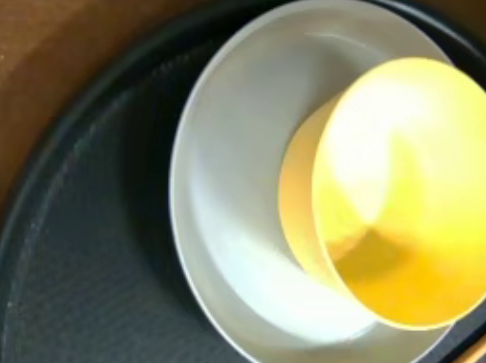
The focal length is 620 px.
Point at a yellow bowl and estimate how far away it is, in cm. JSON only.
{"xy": [400, 178], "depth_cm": 32.7}
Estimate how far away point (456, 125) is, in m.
0.30
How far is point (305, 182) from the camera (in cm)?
27.6
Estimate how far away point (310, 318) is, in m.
0.31
